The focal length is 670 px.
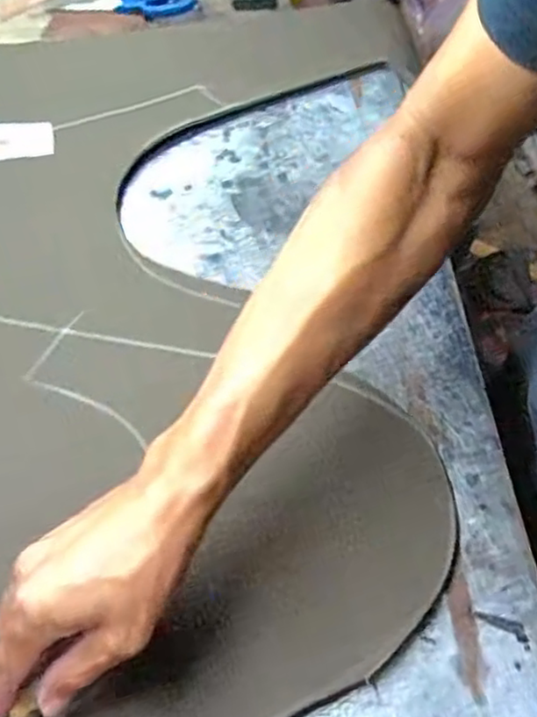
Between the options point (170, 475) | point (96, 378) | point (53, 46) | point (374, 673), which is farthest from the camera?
point (53, 46)

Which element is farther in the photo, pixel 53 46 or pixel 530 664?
pixel 53 46

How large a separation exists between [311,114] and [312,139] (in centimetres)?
3.4

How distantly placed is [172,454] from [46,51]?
54.6 centimetres

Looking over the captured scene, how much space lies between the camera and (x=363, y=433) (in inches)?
19.00

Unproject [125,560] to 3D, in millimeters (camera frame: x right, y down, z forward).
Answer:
(-68, 97, 347)

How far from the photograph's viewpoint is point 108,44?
729mm

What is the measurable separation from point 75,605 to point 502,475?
28.4 centimetres

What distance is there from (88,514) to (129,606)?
2.08 inches

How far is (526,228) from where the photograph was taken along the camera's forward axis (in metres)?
0.601

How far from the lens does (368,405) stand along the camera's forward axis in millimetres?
490

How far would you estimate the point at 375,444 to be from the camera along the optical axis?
0.480 m

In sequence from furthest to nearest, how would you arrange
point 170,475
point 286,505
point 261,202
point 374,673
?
point 261,202, point 286,505, point 374,673, point 170,475

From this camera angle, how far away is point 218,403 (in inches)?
14.19

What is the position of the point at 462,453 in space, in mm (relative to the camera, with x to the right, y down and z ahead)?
(139, 65, 471)

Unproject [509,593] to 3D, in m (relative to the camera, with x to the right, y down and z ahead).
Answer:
(0.153, 0.146, 0.425)

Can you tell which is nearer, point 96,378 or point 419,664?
point 419,664

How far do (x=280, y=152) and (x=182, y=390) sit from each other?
0.250 metres

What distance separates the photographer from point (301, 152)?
62.7cm

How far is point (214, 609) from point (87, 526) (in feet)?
0.367

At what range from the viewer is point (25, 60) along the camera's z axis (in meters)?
0.707

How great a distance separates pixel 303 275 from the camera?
0.361 metres
